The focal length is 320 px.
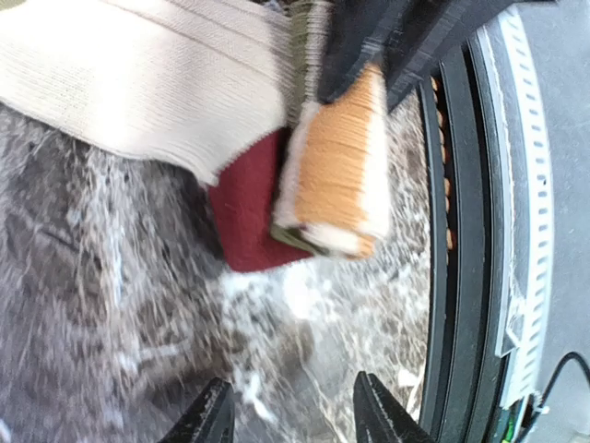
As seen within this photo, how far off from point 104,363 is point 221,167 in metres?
0.078

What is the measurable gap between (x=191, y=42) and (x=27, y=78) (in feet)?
0.204

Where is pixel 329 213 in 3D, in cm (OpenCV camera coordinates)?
(1.0, -0.2, 7.7)

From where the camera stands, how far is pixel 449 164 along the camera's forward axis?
0.137 metres

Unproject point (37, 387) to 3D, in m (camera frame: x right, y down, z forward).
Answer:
(-0.092, 0.061, 0.080)

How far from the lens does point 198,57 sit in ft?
0.310

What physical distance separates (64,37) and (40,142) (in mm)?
40

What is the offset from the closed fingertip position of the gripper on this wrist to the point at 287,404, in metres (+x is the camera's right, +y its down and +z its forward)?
(-0.003, 0.018, 0.019)

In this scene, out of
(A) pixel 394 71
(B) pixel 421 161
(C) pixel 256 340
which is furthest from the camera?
(B) pixel 421 161

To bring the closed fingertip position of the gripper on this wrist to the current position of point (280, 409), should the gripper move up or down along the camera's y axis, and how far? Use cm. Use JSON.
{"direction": "down", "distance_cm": 2.0}

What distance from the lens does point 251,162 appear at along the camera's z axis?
0.286 ft

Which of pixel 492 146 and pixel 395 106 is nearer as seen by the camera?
pixel 395 106

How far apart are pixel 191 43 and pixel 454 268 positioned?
148 mm

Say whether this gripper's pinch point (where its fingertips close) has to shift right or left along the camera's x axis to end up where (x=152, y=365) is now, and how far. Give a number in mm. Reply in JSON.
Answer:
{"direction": "left", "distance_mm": 49}

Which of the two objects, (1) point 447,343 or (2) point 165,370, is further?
(1) point 447,343

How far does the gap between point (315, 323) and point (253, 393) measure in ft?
0.119

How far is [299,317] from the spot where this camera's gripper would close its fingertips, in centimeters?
2.8

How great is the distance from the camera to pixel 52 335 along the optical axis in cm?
8.3

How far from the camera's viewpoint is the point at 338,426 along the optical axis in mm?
119

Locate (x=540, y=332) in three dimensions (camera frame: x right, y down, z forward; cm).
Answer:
(18.2, 7.9, 16.7)

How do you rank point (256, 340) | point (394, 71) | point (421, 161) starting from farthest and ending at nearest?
point (421, 161), point (256, 340), point (394, 71)

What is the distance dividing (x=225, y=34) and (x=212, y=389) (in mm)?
116

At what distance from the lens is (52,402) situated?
8.2cm

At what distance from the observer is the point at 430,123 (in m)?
0.129

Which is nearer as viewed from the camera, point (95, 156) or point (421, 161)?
point (95, 156)

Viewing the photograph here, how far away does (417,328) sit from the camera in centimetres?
13.0

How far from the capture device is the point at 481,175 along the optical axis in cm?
14.3
